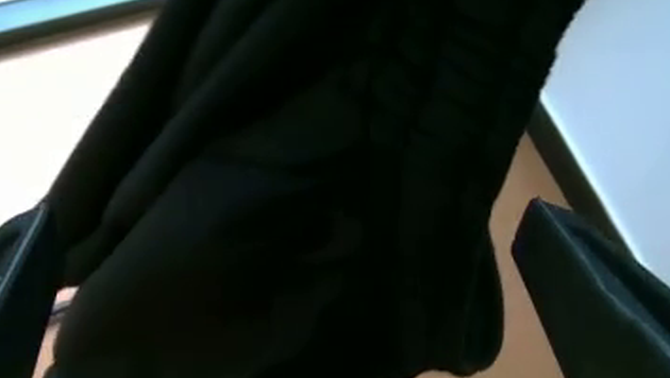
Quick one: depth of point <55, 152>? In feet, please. About 4.1 feet.
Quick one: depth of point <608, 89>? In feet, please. About 5.2 feet.
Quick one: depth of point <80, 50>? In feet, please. About 4.4 feet.
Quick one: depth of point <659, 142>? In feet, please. About 5.0 feet.
